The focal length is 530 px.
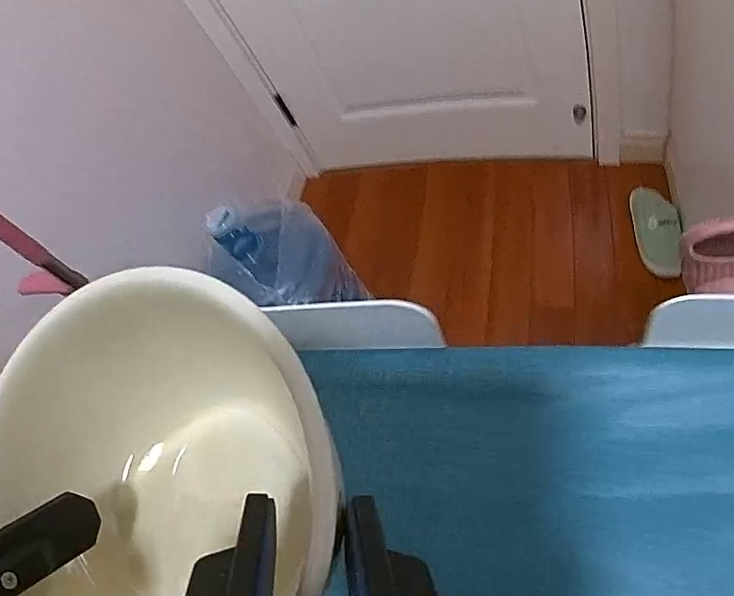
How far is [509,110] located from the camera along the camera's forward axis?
44.73 inches

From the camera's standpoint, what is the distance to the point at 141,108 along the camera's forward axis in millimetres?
870

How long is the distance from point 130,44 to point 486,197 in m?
0.828

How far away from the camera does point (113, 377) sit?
143 millimetres

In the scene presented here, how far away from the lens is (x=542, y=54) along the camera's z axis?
3.217 feet

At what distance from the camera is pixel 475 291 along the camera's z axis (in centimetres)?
108.2

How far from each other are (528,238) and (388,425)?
0.965 metres

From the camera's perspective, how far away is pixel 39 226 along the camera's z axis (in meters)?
0.688

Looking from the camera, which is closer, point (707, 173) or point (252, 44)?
point (707, 173)

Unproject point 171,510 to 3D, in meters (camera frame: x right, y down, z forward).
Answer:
(-0.058, 0.063, 0.141)

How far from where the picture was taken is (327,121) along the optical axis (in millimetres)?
1264

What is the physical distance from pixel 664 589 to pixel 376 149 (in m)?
1.263

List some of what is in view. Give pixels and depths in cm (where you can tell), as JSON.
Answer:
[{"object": "blue tablecloth", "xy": [605, 481], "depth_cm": 19.3}, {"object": "water jug", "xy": [278, 247]}]

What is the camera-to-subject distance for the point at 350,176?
1.382 meters

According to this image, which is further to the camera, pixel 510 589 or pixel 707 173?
pixel 707 173

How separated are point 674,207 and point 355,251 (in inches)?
29.27

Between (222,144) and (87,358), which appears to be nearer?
(87,358)

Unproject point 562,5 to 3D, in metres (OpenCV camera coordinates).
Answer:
(0.384, -0.570, 0.859)
